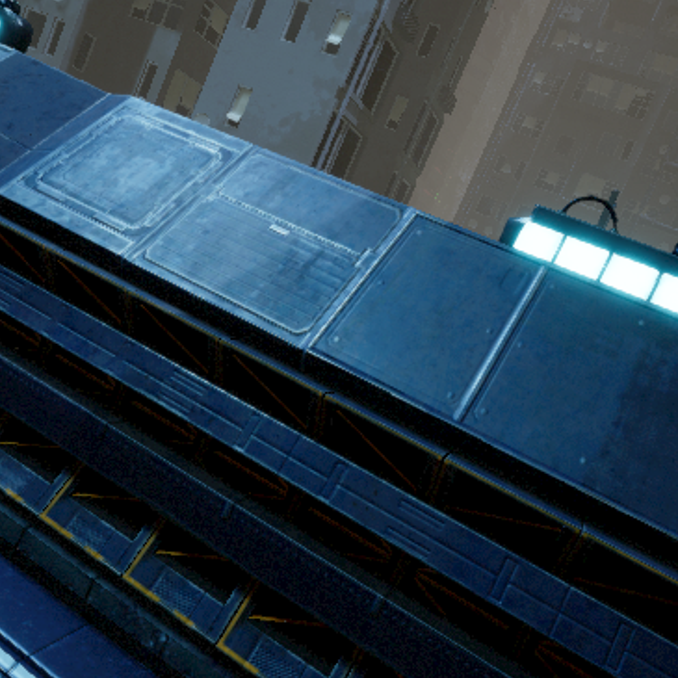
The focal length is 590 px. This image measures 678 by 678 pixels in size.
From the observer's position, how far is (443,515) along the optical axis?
2121 millimetres

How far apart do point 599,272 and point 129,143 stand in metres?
2.68

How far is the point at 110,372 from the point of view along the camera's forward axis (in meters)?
2.64

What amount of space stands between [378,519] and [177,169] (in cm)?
199

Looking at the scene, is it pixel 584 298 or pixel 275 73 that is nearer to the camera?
pixel 584 298

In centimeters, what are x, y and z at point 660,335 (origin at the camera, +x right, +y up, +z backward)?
(129, 2, -228)

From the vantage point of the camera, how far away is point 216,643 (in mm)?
2515

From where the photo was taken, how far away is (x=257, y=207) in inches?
113

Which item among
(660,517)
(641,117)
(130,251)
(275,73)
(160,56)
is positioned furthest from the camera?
(641,117)

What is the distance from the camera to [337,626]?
7.21 feet

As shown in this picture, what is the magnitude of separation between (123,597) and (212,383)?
0.97 m

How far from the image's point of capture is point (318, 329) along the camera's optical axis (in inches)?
95.3

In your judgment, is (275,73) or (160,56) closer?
(275,73)

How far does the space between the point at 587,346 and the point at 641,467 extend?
1.69 ft

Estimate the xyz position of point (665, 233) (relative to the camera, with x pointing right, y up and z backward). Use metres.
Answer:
(20.30, 6.58, -35.08)

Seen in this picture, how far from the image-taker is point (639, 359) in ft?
7.30

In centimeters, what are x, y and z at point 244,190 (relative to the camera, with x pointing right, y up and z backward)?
(-45, 73, -294)

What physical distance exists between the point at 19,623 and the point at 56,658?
23cm

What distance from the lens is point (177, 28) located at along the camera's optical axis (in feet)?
71.0

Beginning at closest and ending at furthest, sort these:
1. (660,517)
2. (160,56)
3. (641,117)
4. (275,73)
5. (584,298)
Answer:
1. (660,517)
2. (584,298)
3. (275,73)
4. (160,56)
5. (641,117)

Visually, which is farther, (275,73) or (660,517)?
(275,73)

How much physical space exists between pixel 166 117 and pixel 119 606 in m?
2.43

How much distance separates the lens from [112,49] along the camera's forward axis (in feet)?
74.6
